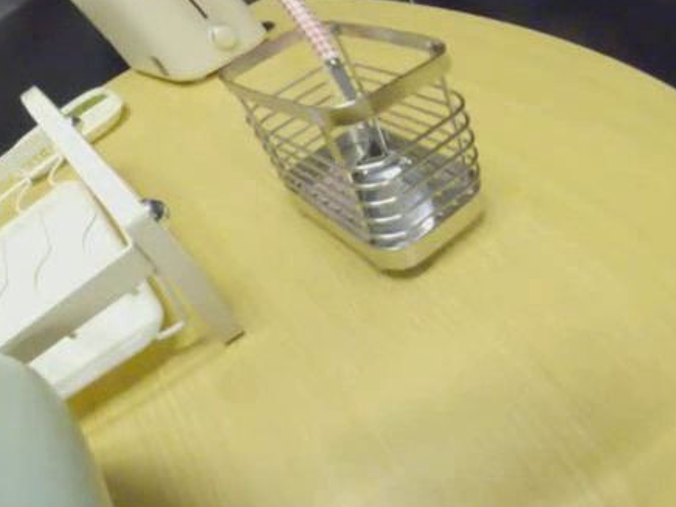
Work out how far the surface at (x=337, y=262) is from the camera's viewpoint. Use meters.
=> 0.269 m or so.
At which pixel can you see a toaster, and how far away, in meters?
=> (x=168, y=6), 0.417 m
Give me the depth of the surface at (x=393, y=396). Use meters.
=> Roughly 0.204 m.
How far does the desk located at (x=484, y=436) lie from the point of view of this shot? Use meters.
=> Somewhere near 0.180 m.
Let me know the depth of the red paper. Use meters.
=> I'd need a view that shows the red paper, and this one doesn't.
